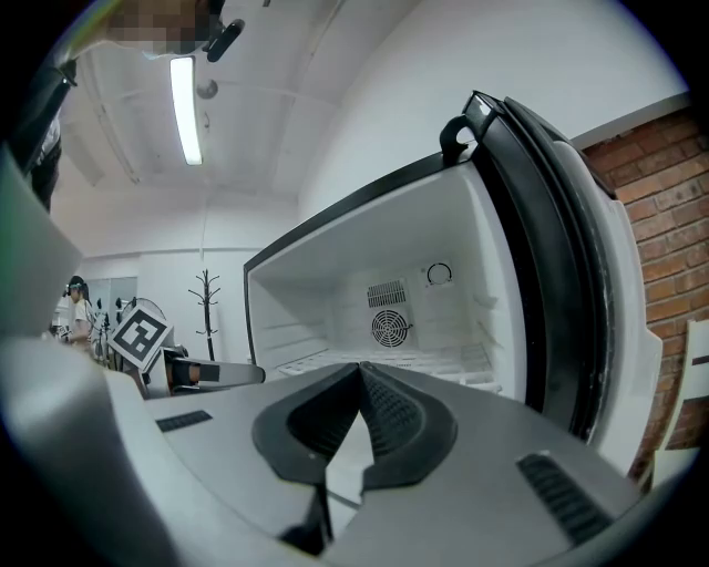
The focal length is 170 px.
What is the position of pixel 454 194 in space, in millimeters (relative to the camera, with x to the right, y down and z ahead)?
(86, -77, 124)

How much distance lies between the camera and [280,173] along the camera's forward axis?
216.1 centimetres

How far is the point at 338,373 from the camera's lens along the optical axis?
8.8cm

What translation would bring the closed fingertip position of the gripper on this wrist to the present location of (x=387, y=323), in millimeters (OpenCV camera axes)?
(72, 35, 238)

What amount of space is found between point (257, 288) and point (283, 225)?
2.640 m

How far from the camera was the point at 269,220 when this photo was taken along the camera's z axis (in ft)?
8.010

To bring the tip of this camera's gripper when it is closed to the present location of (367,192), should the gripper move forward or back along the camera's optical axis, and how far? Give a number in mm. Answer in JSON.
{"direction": "forward", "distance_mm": 46}

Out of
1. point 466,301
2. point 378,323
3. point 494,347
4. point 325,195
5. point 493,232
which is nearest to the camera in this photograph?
point 493,232

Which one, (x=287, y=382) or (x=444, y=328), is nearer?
(x=287, y=382)

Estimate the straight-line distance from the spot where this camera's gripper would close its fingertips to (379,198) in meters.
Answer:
0.140

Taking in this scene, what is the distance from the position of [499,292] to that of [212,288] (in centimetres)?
255.3

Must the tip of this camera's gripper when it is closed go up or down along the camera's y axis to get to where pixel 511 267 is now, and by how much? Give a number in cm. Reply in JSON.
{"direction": "up", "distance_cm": 6.3}

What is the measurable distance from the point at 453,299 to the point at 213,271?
257.2 cm

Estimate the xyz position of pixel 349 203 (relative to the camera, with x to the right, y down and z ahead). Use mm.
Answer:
(-7, -82, 164)

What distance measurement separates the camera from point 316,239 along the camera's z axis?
0.200 metres

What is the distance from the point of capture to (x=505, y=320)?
9.5 centimetres

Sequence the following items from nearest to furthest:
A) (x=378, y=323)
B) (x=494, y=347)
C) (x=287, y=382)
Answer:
(x=287, y=382)
(x=494, y=347)
(x=378, y=323)

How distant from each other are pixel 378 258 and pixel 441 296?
139 millimetres

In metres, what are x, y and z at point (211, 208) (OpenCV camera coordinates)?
(-2.197, -1.109, 1.938)

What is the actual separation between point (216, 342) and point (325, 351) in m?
2.106

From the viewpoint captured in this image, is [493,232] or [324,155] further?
[324,155]

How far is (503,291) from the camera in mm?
95

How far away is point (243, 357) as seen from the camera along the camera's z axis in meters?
1.762

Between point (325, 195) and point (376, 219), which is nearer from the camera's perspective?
point (376, 219)

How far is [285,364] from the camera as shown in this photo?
0.310 meters

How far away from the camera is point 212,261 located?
5.990 feet

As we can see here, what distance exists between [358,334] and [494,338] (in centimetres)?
30.7
